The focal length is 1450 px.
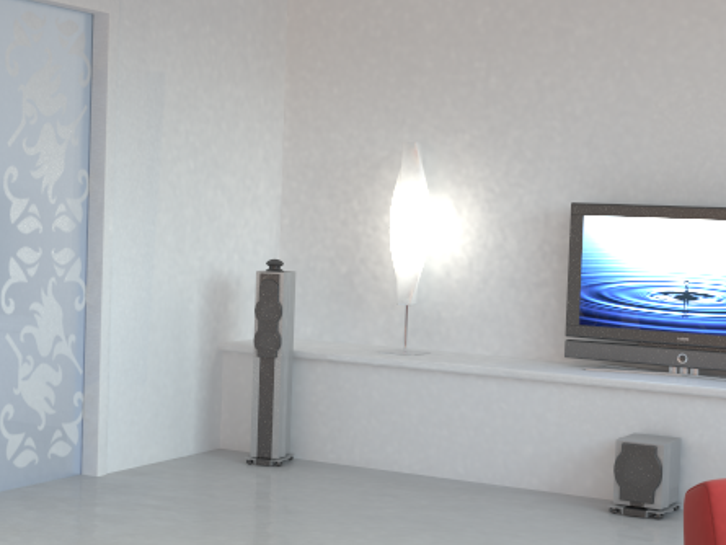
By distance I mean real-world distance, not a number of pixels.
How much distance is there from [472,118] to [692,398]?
2.25 meters

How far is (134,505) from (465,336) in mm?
2470

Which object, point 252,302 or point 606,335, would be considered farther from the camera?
point 252,302

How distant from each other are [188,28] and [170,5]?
0.20 m

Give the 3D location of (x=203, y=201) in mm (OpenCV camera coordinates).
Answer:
(-941, -417, 8547)

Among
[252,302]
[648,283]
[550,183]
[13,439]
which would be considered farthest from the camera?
[252,302]

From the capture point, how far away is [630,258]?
7.92m

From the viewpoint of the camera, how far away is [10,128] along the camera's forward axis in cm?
724

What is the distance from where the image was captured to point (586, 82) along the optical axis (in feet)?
27.2

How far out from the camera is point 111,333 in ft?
25.8

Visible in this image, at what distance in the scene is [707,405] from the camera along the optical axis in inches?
290

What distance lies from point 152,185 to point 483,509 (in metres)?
2.60

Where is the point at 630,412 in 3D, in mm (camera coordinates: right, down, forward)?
(1405, 733, 7563)

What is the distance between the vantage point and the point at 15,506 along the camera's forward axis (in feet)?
22.9

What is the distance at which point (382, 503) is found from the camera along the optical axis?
734 cm

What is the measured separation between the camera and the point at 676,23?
8.02 meters

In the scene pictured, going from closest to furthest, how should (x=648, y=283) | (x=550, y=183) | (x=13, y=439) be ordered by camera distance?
(x=13, y=439) < (x=648, y=283) < (x=550, y=183)

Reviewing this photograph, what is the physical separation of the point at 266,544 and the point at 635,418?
2.24 meters

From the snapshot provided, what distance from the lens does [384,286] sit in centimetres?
894

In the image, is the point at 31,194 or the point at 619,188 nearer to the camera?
the point at 31,194

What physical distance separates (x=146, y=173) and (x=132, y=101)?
41 cm

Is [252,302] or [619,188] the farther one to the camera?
[252,302]

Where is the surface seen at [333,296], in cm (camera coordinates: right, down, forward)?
(-18, 15, 911)
